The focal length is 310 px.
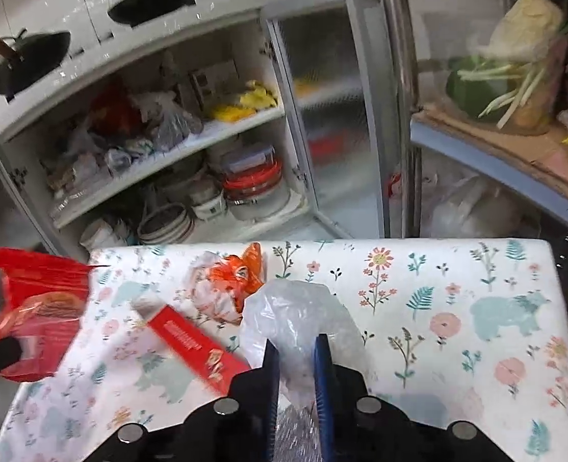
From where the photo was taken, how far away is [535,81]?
259 mm

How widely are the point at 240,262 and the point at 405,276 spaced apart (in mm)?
131

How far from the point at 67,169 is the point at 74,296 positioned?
87.7 cm

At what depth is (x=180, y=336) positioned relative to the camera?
0.647 ft

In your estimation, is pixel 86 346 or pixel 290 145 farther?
pixel 290 145

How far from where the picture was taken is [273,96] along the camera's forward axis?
2.978ft

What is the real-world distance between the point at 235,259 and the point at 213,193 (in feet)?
2.964

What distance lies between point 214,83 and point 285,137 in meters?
0.407

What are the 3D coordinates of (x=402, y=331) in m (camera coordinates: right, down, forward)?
(0.084, 0.070, 0.202)

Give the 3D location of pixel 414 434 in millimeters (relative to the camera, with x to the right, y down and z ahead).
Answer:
(31, 48, 58)

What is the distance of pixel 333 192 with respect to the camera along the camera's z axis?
0.872 metres

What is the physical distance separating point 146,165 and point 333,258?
75.4 centimetres

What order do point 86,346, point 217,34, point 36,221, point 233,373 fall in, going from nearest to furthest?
point 233,373, point 86,346, point 36,221, point 217,34

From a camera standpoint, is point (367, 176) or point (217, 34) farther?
point (217, 34)

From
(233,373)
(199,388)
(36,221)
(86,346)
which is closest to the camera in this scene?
(233,373)

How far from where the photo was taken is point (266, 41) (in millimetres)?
730

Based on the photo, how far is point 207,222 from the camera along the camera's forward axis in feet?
3.702

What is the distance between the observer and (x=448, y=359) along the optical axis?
0.175 metres

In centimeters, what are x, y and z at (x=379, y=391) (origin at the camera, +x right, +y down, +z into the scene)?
(6.0, 10.1, 17.4)

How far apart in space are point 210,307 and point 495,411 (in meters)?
0.213

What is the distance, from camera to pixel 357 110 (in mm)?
567

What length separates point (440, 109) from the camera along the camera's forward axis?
0.391 meters

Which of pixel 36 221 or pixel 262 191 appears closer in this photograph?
pixel 36 221
